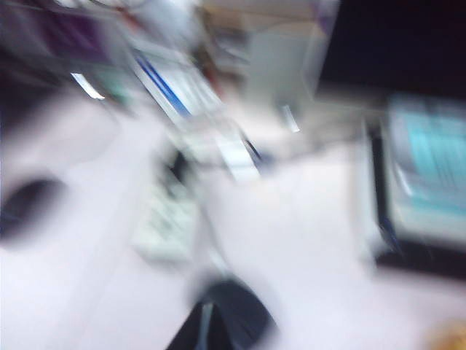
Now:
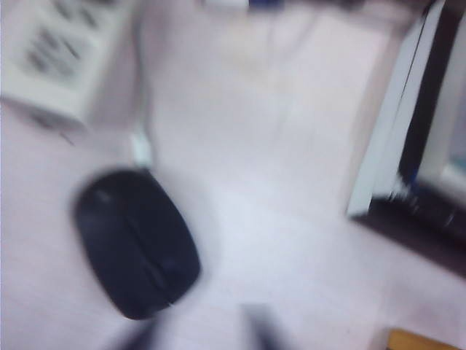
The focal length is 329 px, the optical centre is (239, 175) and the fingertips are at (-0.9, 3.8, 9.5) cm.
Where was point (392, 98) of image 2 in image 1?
[363, 193]
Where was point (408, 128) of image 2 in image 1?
[376, 201]
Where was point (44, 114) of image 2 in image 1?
[165, 260]
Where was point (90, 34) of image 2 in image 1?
[185, 216]
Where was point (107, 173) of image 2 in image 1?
[208, 287]
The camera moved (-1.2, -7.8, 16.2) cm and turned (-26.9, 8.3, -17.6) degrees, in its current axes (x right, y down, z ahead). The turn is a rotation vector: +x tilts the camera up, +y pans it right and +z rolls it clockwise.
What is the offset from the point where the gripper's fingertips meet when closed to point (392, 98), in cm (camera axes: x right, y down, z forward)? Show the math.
Same point in image 1: (363, 193)
Lens distortion: small
Corrected for the turn = (363, 193) rotated by (26.9, -8.3, 17.6) degrees = (330, 67)
Disparity in x = 330 − 392 = -62 px
Pixels from centre = 330 − 239 = 91 px
Depth = (focal length × move right − pixels from centre × move ahead) / disparity = (329 × (-1.2) − 91 × 16.2) / (-62) = (-394.8 − 1474.2) / (-62) = -1869 / (-62) = 30.1 cm
Right of the camera ≈ 13.8 cm
Down from the camera ≈ -7.0 cm
From the fingertips = (right, down, depth) − fingertips = (13.8, -7.0, 30.1) − (-0.9, 3.8, 9.5) = (14.7, -10.8, 20.6) cm
Between the fingers? no
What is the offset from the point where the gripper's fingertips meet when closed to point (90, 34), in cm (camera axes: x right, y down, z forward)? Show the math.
Same point in image 1: (185, 216)
Lens distortion: small
Corrected for the turn = (185, 216) rotated by (26.9, -8.3, 17.6) degrees = (143, 28)
Disparity in x = 143 − 90 = 53 px
Pixels from centre = 143 − 239 = -96 px
Depth = (focal length × move right − pixels from centre × move ahead) / disparity = (329 × (-1.2) − (-96) × 16.2) / 53 = (-394.8 − (-1555.2)) / 53 = 1160.4 / 53 = 21.9 cm
Right of the camera = (x − centre x) × depth / focal length = (90 − 239) × 21.9 / 329 = -9.9 cm
Down from the camera = (y − centre y) × depth / focal length = (34 − 175) × 21.9 / 329 = -9.4 cm
From the fingertips = (right, down, depth) − fingertips = (-9.9, -9.4, 21.9) − (-0.9, 3.8, 9.5) = (-9.0, -13.2, 12.4) cm
Between the fingers? no
